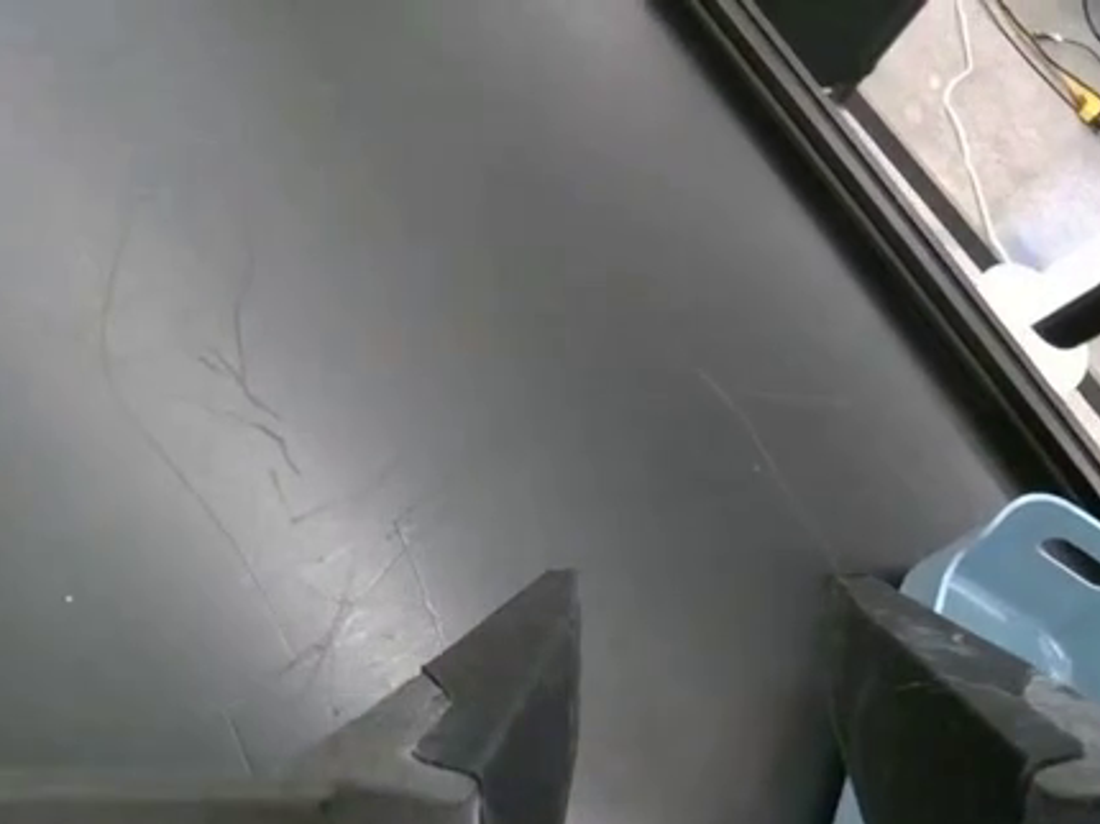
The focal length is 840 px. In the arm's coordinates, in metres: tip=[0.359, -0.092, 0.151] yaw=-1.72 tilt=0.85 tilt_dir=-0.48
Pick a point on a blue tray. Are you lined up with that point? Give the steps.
Blue tray: pixel (1068, 615)
Going straight down, the gripper lands at: (466, 740)
Offset right in the picture ≈ 0.225 m
Offset up in the picture ≈ 0.054 m
Picture right, in the arm's axes = (cos(yaw), sin(yaw)) = (cos(-1.72), sin(-1.72)) = (-0.149, -0.989)
Picture up, in the arm's axes = (-sin(yaw), cos(yaw)) = (0.989, -0.149)
Move = offset right · picture right + offset up · picture up = 0.225 · (-0.149, -0.989) + 0.054 · (0.989, -0.149) = (0.020, -0.231) m
Goal = tip + move = (0.359, -0.092) + (0.020, -0.231) = (0.379, -0.323) m
Length of the move = √(0.020² + (-0.231)²) = 0.232 m
Lined up (within 0.02 m)? 0.232 ≥ 0.02, so no
